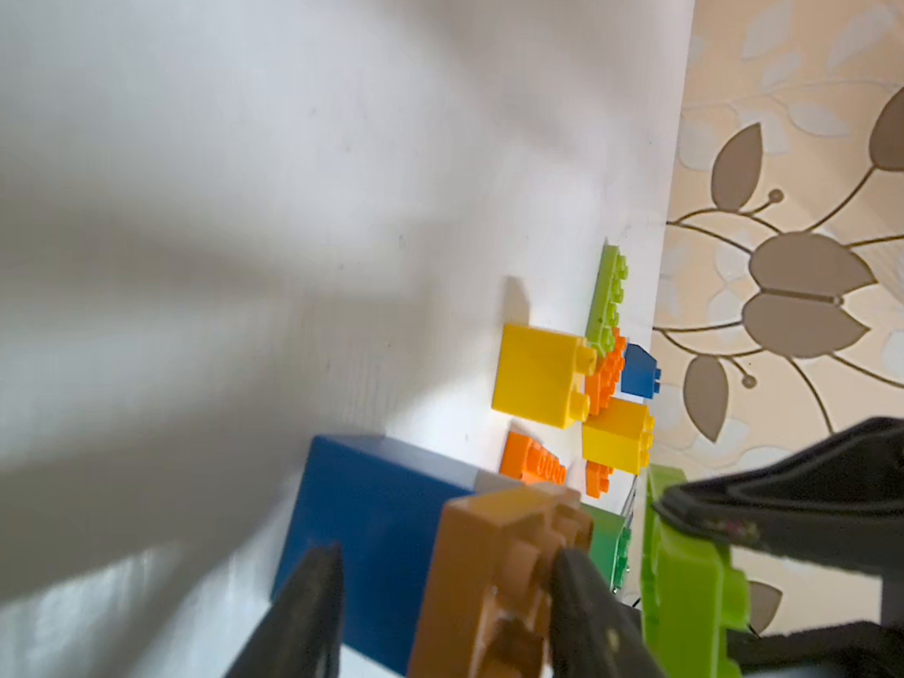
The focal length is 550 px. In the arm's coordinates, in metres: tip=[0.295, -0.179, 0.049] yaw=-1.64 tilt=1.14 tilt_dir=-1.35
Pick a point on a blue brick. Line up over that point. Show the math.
Blue brick: at (370, 542)
Going straight down, the gripper lands at: (402, 559)
Gap right in the picture ≈ 0.000 m
Gap up in the picture ≈ 0.001 m
Picture right, in the arm's axes = (cos(yaw), sin(yaw)) = (cos(-1.64), sin(-1.64)) = (-0.069, -0.998)
Picture up, in the arm's axes = (-sin(yaw), cos(yaw)) = (0.998, -0.069)
Move = gap right × picture right + gap up × picture up = 0.000 × (-0.069, -0.998) + 0.001 × (0.998, -0.069) = (0.001, 0.000) m
Target = tip + move = (0.295, -0.179) + (0.001, 0.000) = (0.296, -0.179) m
Length of the move = √(0.001² + 0.000²) = 0.001 m
Lined up to begin with (within 0.02 m)? 0.001 < 0.02, so yes
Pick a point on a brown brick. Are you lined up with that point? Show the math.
Brown brick: at (482, 617)
Going straight down, the gripper lands at: (402, 559)
Gap right in the picture ≈ -0.016 m (measured in the arm's xy plane; from this camera angle, the point appears right of the landing spot)
Gap up in the picture ≈ 0.010 m (measured in the arm's xy plane; from this camera angle, the point appears below the landing spot)
Picture right, in the arm's axes = (cos(yaw), sin(yaw)) = (cos(-1.64), sin(-1.64)) = (-0.069, -0.998)
Picture up, in the arm's axes = (-sin(yaw), cos(yaw)) = (0.998, -0.069)
Move = gap right × picture right + gap up × picture up = -0.016 × (-0.069, -0.998) + 0.010 × (0.998, -0.069) = (0.011, 0.015) m
Target = tip + move = (0.295, -0.179) + (0.011, 0.015) = (0.306, -0.164) m
Length of the move = √(0.011² + 0.015²) = 0.019 m
Lined up (within 0.02 m)? 0.019 < 0.02, so yes
